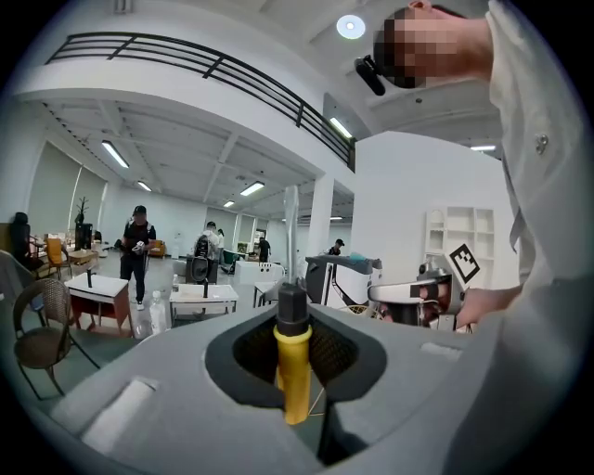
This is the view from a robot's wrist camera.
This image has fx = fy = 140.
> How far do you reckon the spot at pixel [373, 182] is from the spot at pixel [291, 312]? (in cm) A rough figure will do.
311 centimeters.
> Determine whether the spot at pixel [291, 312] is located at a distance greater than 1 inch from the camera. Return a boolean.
True
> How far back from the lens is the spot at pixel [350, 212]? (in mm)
4807 millimeters.
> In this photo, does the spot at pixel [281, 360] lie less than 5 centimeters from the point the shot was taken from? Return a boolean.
False
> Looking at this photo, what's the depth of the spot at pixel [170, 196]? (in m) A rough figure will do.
4.08 meters.
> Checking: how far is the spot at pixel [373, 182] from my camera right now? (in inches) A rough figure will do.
99 inches.
